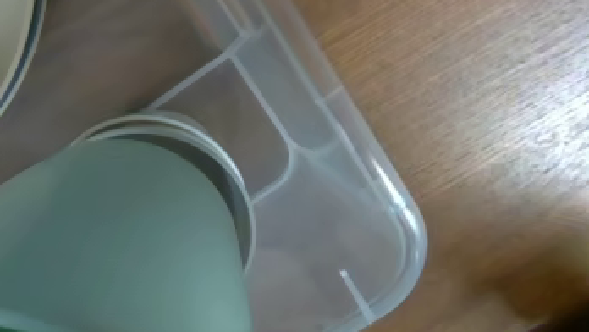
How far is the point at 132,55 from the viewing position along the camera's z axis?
0.28 metres

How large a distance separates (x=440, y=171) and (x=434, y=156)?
1.0 centimetres

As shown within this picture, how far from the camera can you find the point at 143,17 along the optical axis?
27.9cm

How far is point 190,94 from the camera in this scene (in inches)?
11.44

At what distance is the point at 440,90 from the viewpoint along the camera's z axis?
312 mm

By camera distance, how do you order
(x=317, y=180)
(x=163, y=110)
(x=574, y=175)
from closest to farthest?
(x=163, y=110) → (x=317, y=180) → (x=574, y=175)

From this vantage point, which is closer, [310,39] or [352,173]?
[310,39]

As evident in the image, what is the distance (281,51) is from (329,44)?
0.084 ft

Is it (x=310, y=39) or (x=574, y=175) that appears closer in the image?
(x=310, y=39)

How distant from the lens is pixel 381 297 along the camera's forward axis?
0.34 meters

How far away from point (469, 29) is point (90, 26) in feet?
0.66

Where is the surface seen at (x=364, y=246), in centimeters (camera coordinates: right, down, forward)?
(4.1, 4.8, 32.7)

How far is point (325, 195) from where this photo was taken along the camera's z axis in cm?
31.6

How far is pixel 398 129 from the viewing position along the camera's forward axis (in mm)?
314

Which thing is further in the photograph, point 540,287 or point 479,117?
point 540,287

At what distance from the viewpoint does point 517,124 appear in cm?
32.4

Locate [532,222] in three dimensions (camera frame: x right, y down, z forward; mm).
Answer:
(144, 35, 341)

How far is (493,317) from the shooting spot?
35.3cm

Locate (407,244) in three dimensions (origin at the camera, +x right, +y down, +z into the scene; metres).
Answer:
(0.067, 0.047, 0.331)

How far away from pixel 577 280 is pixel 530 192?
72mm

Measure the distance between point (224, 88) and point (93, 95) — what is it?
68 millimetres

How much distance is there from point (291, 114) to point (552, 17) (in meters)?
0.15

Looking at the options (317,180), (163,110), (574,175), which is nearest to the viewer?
(163,110)
